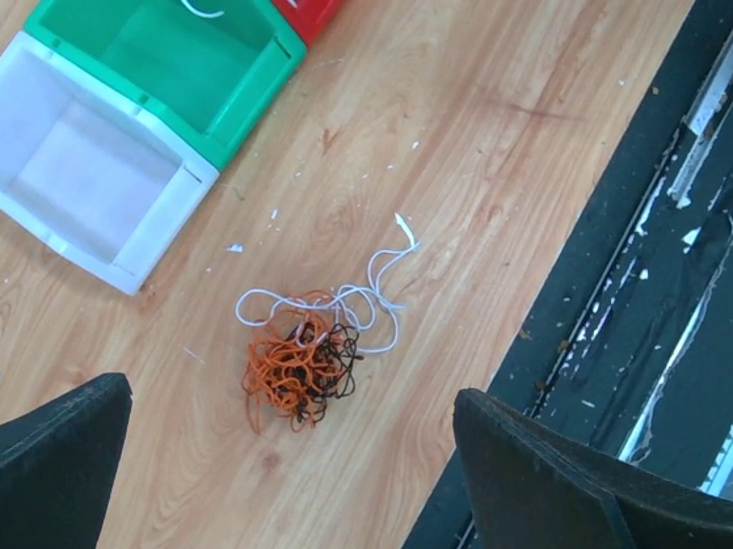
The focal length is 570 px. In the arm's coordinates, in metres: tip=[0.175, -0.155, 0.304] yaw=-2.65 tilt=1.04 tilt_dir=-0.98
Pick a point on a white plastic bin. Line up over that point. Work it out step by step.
White plastic bin: at (51, 144)
Where the gripper would land: (356, 407)
Gap right in the picture ≈ -0.268 m
Gap up in the picture ≈ 0.225 m
Picture right, in the arm's axes = (cos(yaw), sin(yaw)) = (cos(-2.65), sin(-2.65)) = (-0.882, -0.472)
Picture up, in the arm's axes = (-sin(yaw), cos(yaw)) = (0.472, -0.882)
Move = gap right × picture right + gap up × picture up = -0.268 × (-0.882, -0.472) + 0.225 × (0.472, -0.882) = (0.343, -0.072) m
New position = tip + move = (0.175, -0.155) + (0.343, -0.072) = (0.518, -0.227) m
Distance to move = √(0.343² + (-0.072)²) = 0.350 m
Lined up before moving (within 0.02 m)? 0.350 ≥ 0.02, so no
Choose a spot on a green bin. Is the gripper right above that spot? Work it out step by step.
Green bin: at (198, 68)
Where the gripper would land: (356, 407)
Gap right in the picture ≈ -0.134 m
Gap up in the picture ≈ 0.287 m
Picture right, in the arm's axes = (cos(yaw), sin(yaw)) = (cos(-2.65), sin(-2.65)) = (-0.882, -0.472)
Picture up, in the arm's axes = (-sin(yaw), cos(yaw)) = (0.472, -0.882)
Move = gap right × picture right + gap up × picture up = -0.134 × (-0.882, -0.472) + 0.287 × (0.472, -0.882) = (0.254, -0.190) m
New position = tip + move = (0.175, -0.155) + (0.254, -0.190) = (0.429, -0.345) m
Distance to move = √(0.254² + (-0.190)²) = 0.317 m
Lined up (within 0.02 m)? 0.317 ≥ 0.02, so no
